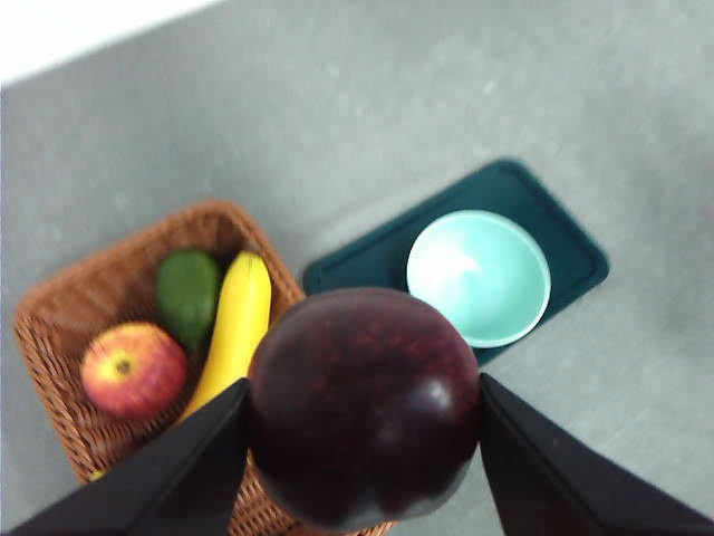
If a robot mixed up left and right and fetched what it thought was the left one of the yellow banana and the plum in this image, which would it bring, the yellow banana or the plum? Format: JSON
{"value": "the plum"}
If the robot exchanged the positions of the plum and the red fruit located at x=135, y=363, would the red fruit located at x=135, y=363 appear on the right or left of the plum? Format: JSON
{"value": "right"}
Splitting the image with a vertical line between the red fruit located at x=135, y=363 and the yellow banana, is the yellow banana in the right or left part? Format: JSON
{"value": "right"}
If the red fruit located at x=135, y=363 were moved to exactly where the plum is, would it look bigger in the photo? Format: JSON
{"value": "yes"}
